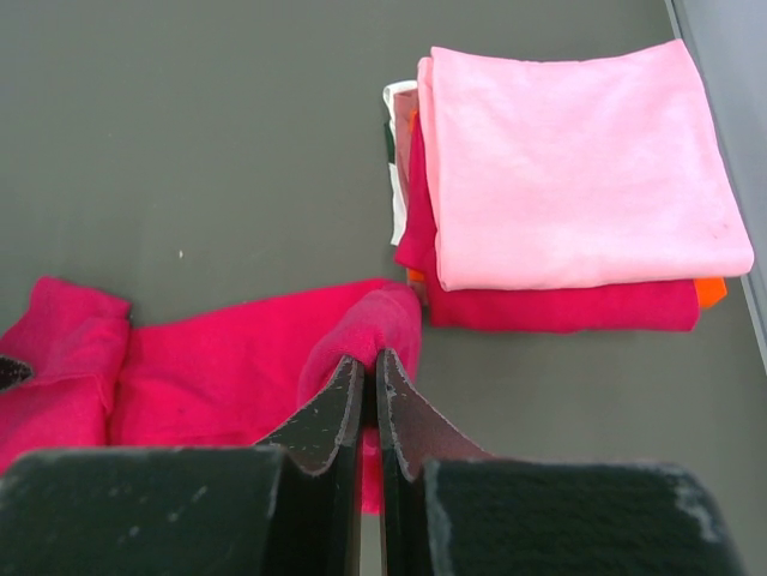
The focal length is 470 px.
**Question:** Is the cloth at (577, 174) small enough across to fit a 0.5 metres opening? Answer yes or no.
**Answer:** yes

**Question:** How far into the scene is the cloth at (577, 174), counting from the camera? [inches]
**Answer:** 13.0

